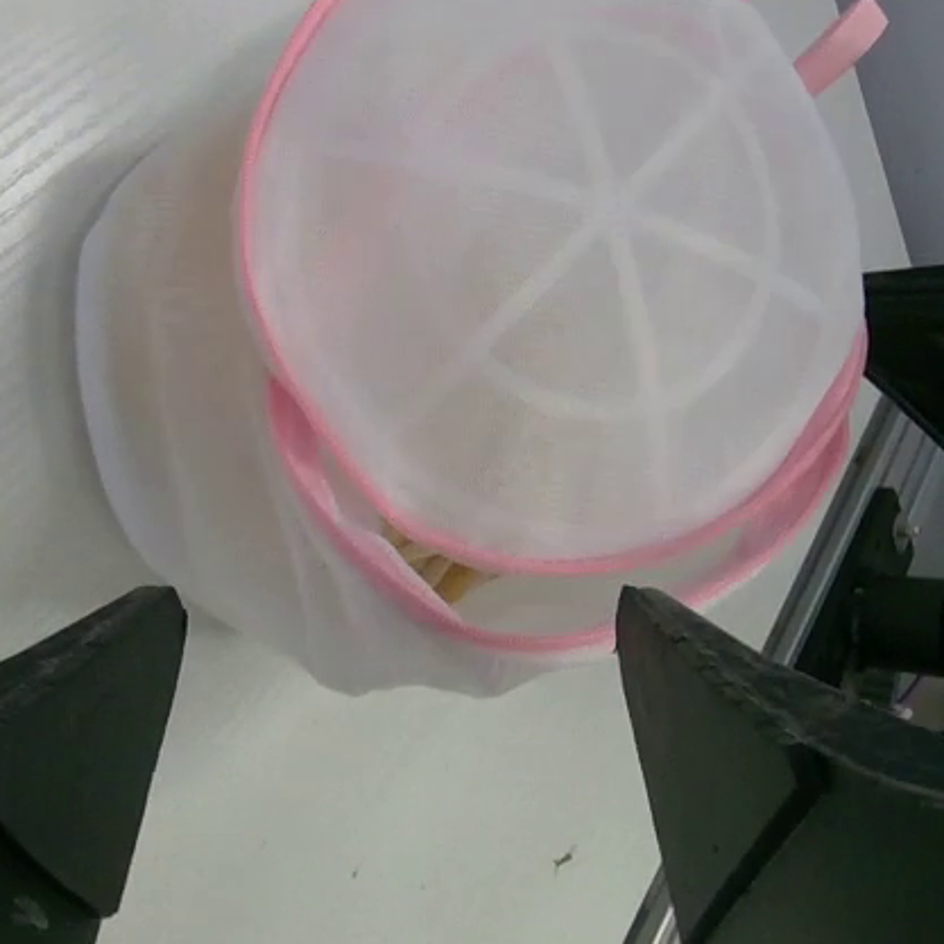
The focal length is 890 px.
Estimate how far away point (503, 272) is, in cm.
18.0
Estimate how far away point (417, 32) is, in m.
0.180
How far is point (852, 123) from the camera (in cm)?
58.3
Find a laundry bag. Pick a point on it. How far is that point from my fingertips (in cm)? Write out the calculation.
Where the fingertips would meet: at (397, 600), depth: about 14.9 cm
Laundry bag: at (503, 356), depth: about 18.2 cm
Ahead = object depth - fingertip depth = 18.2 - 14.9 = 3.3 cm
Right of the fingertips: about 2.0 cm
Down from the fingertips: about -4.6 cm
Straight-line distance = sqrt(ahead^2 + right^2 + down^2) = sqrt(3.3^2 + 2.0^2 + (-4.6)^2) = 6.0 cm
